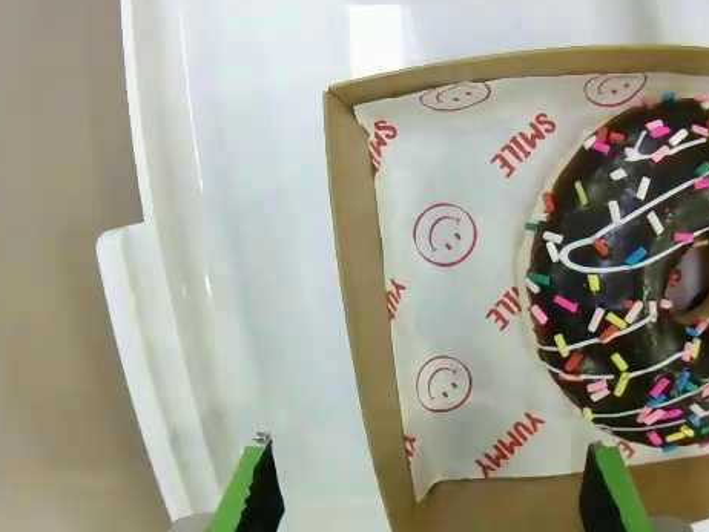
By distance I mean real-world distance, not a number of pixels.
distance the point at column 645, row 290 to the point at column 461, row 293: 5 cm
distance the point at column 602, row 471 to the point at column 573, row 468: 4 cm
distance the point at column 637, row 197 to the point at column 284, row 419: 12 cm
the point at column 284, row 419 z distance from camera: 16 cm
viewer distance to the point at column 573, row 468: 16 cm
